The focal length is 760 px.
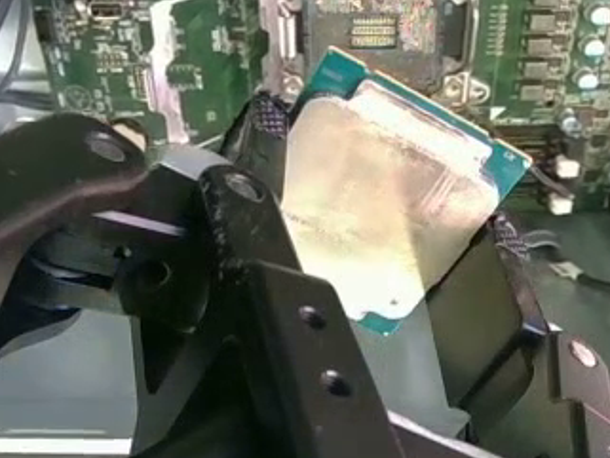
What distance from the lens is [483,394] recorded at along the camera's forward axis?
0.411 feet

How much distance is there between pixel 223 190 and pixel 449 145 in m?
0.048

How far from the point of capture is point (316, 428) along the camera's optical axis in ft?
0.231

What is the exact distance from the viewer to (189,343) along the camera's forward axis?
0.099 m

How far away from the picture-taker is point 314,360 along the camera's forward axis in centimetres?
7.9

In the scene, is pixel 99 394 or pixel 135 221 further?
pixel 99 394

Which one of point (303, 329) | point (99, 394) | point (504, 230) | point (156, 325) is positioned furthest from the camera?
point (99, 394)

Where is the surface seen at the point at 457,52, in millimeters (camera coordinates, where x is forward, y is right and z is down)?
(317, 64, -74)

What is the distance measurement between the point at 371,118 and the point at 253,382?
6.7 cm

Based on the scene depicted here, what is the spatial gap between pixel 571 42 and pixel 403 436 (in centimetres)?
27.1

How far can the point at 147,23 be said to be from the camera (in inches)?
12.59

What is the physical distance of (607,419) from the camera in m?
0.104

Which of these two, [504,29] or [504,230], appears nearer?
[504,230]

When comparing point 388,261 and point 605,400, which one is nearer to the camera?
point 605,400

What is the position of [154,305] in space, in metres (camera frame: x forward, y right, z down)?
(0.108, -0.021, 0.011)

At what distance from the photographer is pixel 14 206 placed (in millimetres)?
85

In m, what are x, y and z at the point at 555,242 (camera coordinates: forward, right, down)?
(0.346, 0.116, 0.006)

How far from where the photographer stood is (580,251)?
1.119 feet

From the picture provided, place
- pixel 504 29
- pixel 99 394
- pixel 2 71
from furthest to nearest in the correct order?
1. pixel 2 71
2. pixel 504 29
3. pixel 99 394

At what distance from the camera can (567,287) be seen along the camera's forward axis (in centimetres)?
32.5

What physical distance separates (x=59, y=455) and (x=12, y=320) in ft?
0.571

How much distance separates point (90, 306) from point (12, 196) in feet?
0.072

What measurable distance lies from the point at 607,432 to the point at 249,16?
0.256 metres
